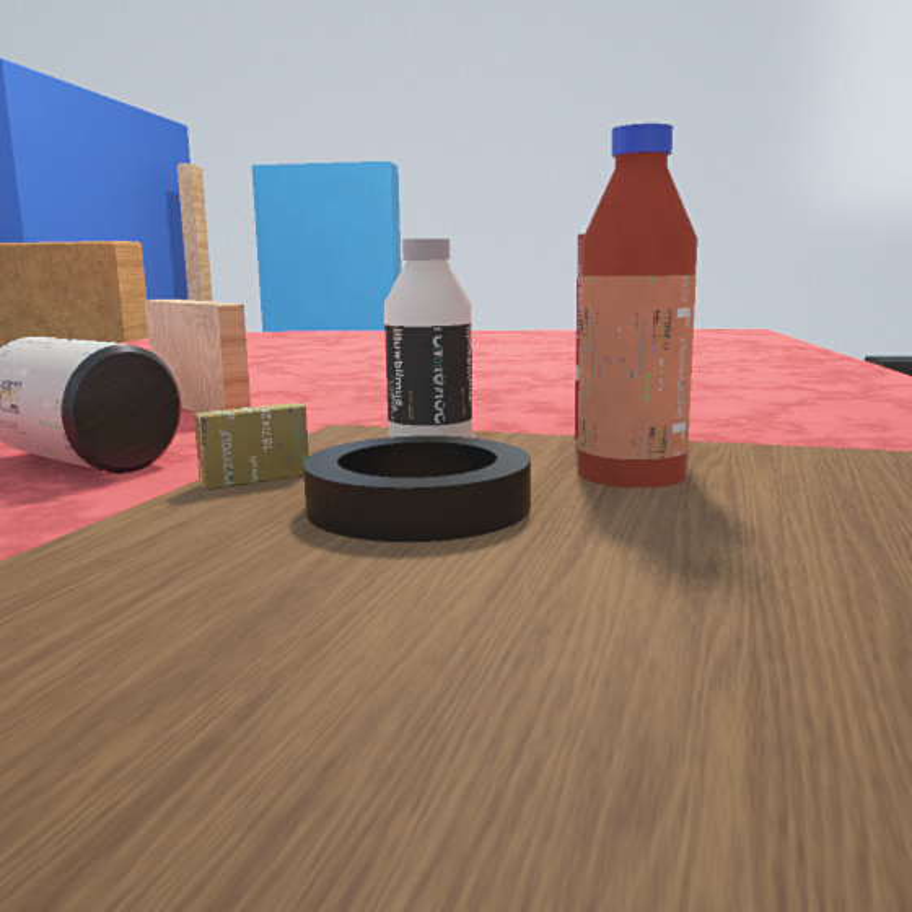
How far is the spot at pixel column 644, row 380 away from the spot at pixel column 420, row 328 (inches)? Approx. 6in
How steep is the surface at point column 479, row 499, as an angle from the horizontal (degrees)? Approx. 90°
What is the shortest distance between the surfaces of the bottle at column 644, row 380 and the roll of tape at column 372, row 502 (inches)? Approx. 2in
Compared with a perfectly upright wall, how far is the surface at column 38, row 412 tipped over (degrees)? Approx. 2°
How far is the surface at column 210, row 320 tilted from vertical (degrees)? Approx. 0°
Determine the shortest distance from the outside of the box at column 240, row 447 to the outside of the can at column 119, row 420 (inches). Approx. 2in
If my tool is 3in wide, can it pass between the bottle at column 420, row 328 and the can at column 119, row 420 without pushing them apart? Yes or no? Yes
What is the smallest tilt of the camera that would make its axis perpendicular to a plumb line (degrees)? Approx. 13°
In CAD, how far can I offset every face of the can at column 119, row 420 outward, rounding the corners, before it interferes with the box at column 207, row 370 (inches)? Approx. 4in
